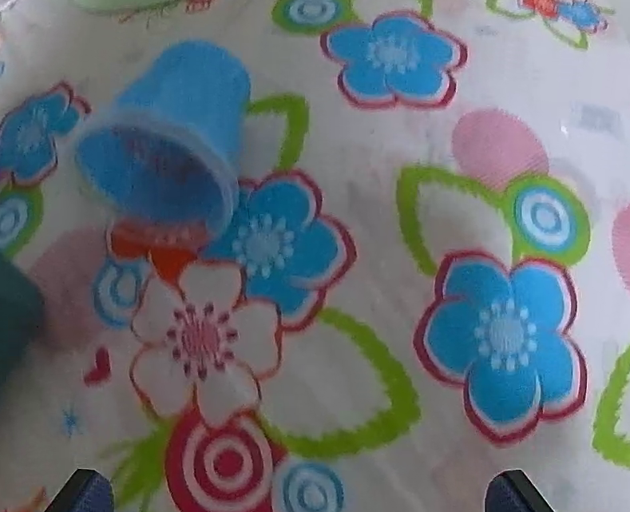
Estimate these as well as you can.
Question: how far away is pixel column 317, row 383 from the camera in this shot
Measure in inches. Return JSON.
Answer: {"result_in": 7.7}

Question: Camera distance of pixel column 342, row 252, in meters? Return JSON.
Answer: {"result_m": 0.220}

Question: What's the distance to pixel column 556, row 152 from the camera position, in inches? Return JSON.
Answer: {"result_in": 9.6}

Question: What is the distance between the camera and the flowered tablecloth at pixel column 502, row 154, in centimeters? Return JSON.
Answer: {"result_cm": 24.2}

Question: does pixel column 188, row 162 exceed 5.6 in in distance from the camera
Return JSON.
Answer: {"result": true}

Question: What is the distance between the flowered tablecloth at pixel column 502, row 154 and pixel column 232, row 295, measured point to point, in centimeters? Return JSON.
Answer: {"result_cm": 15.5}

